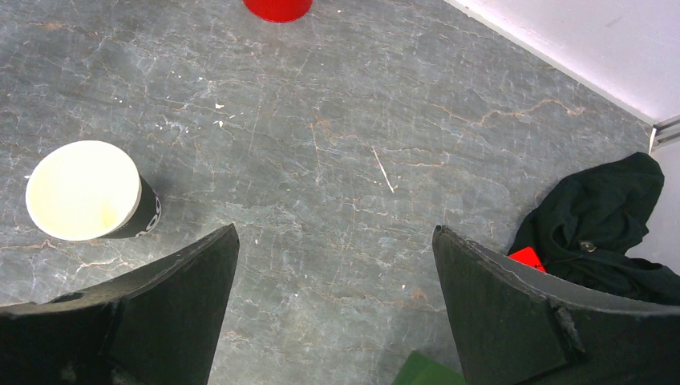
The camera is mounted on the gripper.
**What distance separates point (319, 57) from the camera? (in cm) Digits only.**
49.2

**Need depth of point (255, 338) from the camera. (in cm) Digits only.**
39.2

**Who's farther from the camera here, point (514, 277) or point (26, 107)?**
point (26, 107)

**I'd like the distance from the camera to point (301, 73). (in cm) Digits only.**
48.1

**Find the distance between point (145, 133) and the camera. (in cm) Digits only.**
42.6

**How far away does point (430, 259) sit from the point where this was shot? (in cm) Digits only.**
44.9

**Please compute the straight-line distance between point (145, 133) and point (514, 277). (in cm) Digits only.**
45.1

